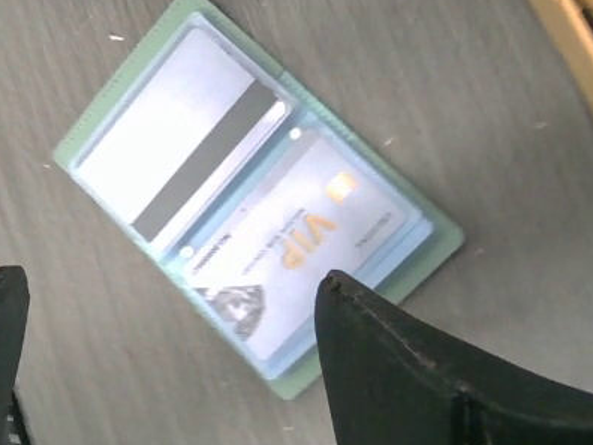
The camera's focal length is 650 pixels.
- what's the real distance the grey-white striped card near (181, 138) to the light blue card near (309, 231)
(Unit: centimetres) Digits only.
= 6.8
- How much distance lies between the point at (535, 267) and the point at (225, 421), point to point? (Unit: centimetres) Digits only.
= 14.7
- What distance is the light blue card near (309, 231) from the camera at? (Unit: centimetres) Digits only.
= 27.1
